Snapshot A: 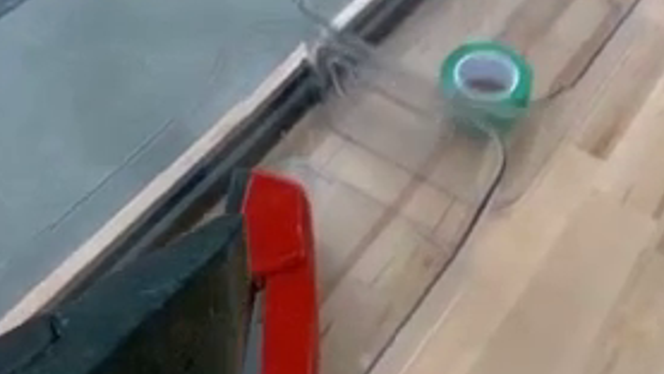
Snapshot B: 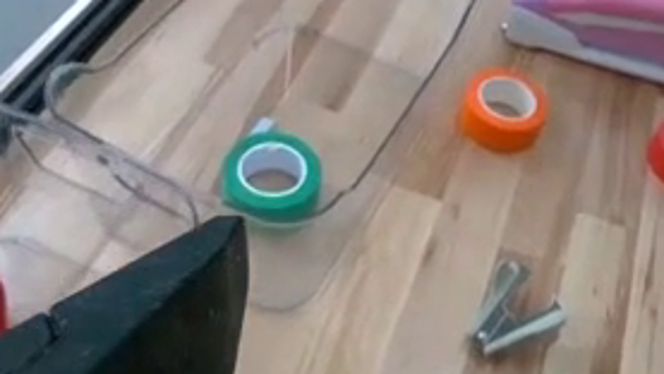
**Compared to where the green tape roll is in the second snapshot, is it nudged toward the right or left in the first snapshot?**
right

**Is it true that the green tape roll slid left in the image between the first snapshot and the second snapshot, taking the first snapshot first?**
yes

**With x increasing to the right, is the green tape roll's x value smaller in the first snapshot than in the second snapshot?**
no

